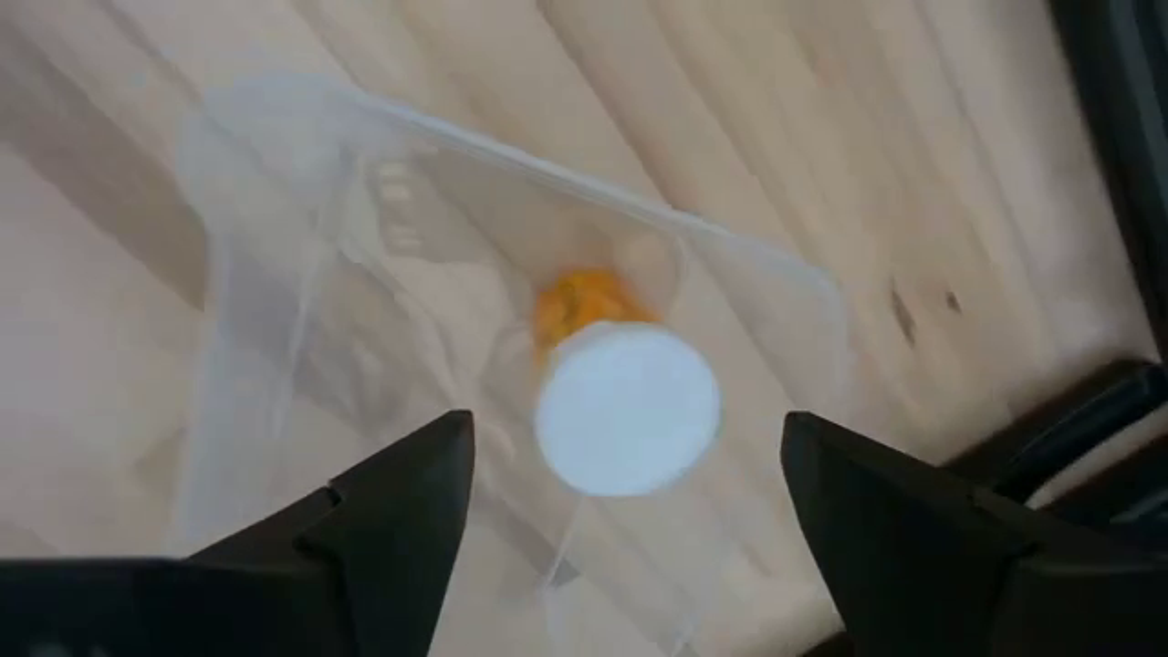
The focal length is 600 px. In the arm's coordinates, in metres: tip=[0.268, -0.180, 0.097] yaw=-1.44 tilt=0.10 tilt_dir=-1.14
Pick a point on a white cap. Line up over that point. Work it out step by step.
White cap: pixel (626, 406)
Spot straight below the gripper: (604, 352)
Gap right in the image ≈ 0.006 m
Gap up in the image ≈ -0.015 m
Image right, in the arm's axes = (cos(yaw), sin(yaw)) = (cos(-1.44), sin(-1.44)) = (0.130, -0.991)
Image up, in the arm's axes = (-sin(yaw), cos(yaw)) = (0.991, 0.130)
Move = gap right * image right + gap up * image up = 0.006 * (0.130, -0.991) + (-0.015) * (0.991, 0.130) = (-0.014, -0.008) m
New position = tip + move = (0.268, -0.180) + (-0.014, -0.008) = (0.254, -0.188) m
Distance to move = sqrt((-0.014)^2 + (-0.008)^2) = 0.016 m
Lined up before the move (within 0.02 m)? 0.016 < 0.02, so yes
